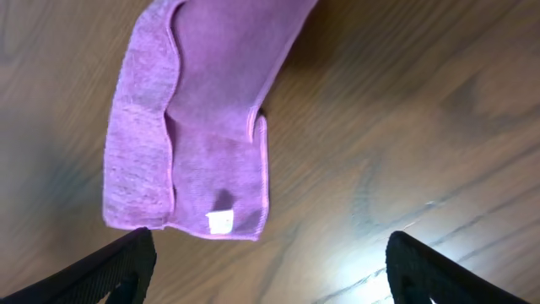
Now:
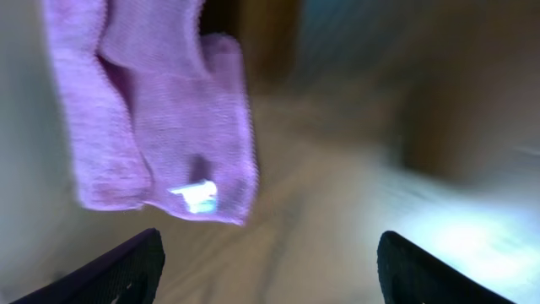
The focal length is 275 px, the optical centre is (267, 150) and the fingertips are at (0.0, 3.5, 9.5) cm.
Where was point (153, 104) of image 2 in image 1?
[191, 150]
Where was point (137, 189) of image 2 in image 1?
[162, 213]
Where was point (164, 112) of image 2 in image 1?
[199, 157]
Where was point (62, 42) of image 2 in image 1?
[132, 99]
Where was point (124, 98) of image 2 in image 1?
[171, 144]
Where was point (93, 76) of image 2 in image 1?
[151, 126]
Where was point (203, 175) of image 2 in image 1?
[225, 205]
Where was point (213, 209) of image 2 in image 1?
[229, 230]
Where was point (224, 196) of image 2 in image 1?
[239, 221]
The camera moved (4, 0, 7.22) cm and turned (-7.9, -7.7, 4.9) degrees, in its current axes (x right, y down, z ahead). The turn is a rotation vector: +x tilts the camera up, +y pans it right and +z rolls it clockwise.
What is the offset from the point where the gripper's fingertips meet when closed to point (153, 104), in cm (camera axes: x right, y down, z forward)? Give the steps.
Same point in image 1: (191, 150)
Lens distortion: small
Without the rotation = (191, 150) rotated by (7.9, 7.7, -4.9) degrees = (228, 117)
Parallax in x = 228 − 153 = 75 px
Pixels from centre = 228 − 267 = -39 px
Depth = (focal length × move right − pixels from centre × move ahead) ÷ parallax = (275 × 4 − (-39) × 7.22) ÷ 75 = (1100 − (-281.58)) ÷ 75 = 1381.58 ÷ 75 = 18.4 cm
Right of the camera = (x − centre x) × depth ÷ focal length = (153 − 267) × 18.4 ÷ 275 = -7.6 cm
Down from the camera = (y − centre y) × depth ÷ focal length = (104 − 150) × 18.4 ÷ 275 = -3.1 cm
Offset = (right, down, depth) − fingertips = (-7.6, -3.1, 18.4) − (0.0, 3.5, 9.5) = (-7.6, -6.6, 8.9) cm
Between the fingers? no
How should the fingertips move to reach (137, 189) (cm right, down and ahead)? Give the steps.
Same point in image 1: (162, 213)
Lens distortion: small
Without the rotation = (162, 213) rotated by (7.9, 7.7, -4.9) degrees = (208, 179)
Parallax in x = 208 − 137 = 71 px
Pixels from centre = 208 − 267 = -59 px
Depth = (focal length × move right − pixels from centre × move ahead) ÷ parallax = (275 × 4 − (-59) × 7.22) ÷ 71 = (1100 − (-425.98)) ÷ 71 = 1525.98 ÷ 71 = 21.5 cm
Right of the camera = (x − centre x) × depth ÷ focal length = (137 − 267) × 21.5 ÷ 275 = -10.2 cm
Down from the camera = (y − centre y) × depth ÷ focal length = (189 − 150) × 21.5 ÷ 275 = 3.0 cm
Offset = (right, down, depth) − fingertips = (-10.2, 3.0, 21.5) − (0.0, 3.5, 9.5) = (-10.2, -0.5, 12.0) cm
Between the fingers? no
